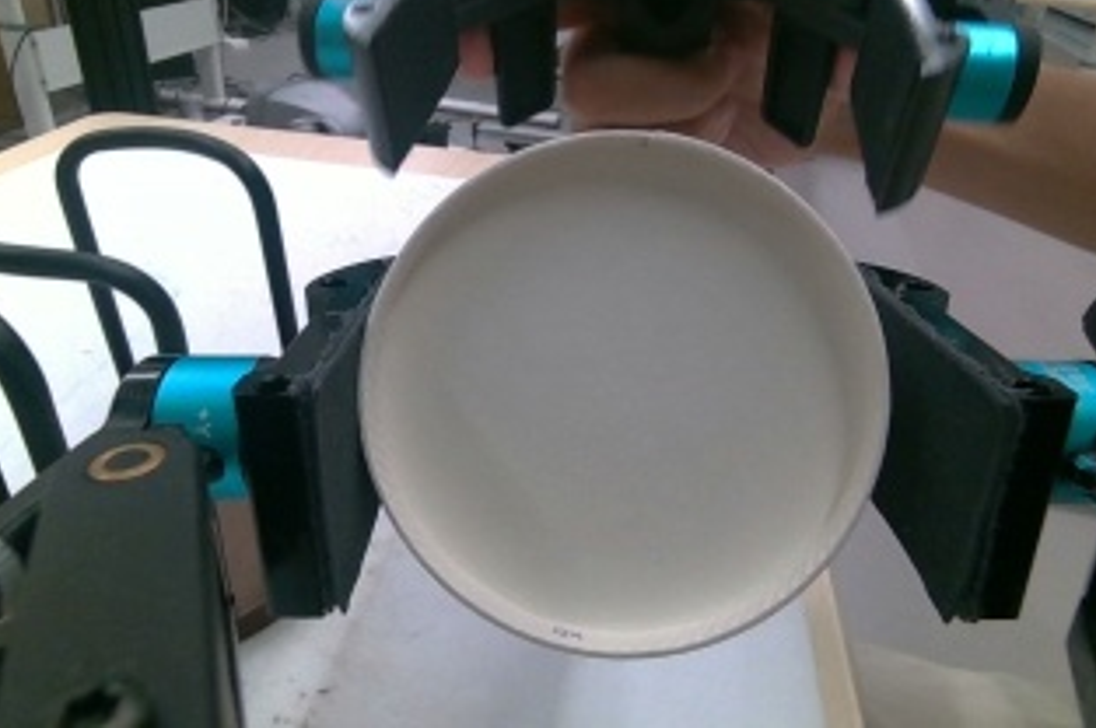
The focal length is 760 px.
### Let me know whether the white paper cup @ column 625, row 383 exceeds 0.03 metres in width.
yes

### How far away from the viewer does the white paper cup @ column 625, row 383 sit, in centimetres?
8.1 centimetres

